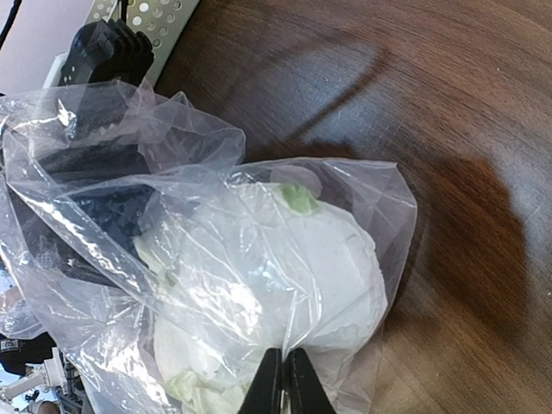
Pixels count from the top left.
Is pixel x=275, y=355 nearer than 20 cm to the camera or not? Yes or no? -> yes
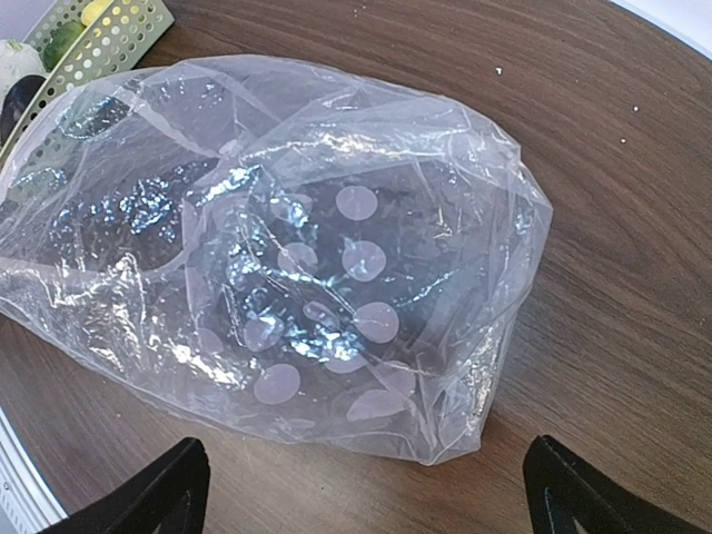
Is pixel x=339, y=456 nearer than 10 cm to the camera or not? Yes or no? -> no
